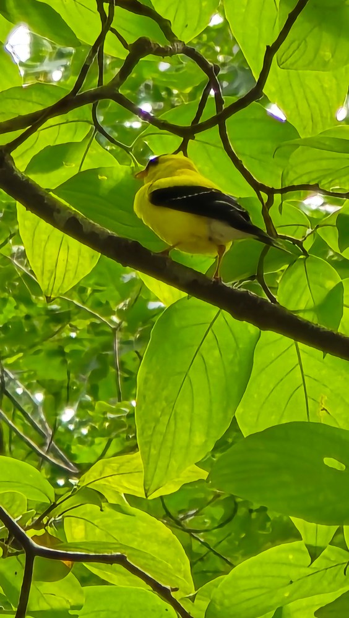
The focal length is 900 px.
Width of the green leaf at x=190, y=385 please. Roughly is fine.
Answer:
Around 0.06 metres across.
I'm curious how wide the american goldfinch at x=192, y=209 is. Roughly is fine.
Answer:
Around 0.06 metres across.
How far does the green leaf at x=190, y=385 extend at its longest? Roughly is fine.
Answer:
It comes to about 0.11 metres.
